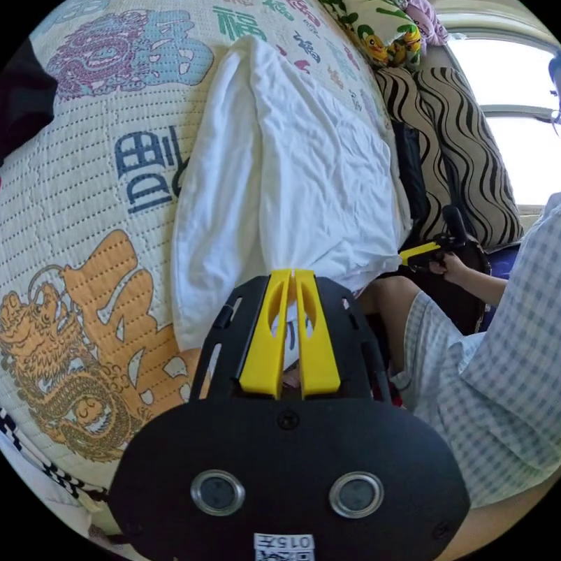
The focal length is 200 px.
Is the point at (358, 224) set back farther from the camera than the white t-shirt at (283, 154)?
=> Yes
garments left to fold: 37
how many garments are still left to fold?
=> there are 37 garments left to fold.
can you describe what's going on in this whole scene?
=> a white garment is laid out on a bed covered with a quilt decorated with colorful chinese characters and dragon designs. a black gripper with yellow jaws is right at the garment's edge, and a person in checkered clothes sits to the right holding a similar yellow-tipped tool. wavy striped cushions and a bright window are behind.
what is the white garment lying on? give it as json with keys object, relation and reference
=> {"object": "white garment", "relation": "on", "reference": "patterned quilt"}
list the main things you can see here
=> white garment, patterned quilt, striped cushions, black and yellow grippers, person, window
